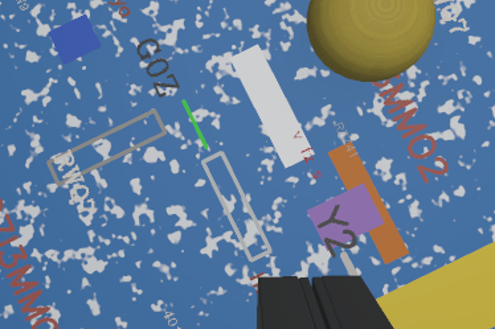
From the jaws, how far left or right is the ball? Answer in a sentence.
Laterally, the ball lies away from the gripper tips by 3.9 centimeters right.

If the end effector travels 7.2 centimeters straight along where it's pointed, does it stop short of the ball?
yes

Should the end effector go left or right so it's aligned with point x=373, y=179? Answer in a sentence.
Measured against the claw, point x=373, y=179 lies right.

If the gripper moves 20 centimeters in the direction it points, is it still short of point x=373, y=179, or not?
no

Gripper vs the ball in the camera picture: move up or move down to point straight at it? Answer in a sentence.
Aiming the end effector at the ball requires, in the camera image, a move up.

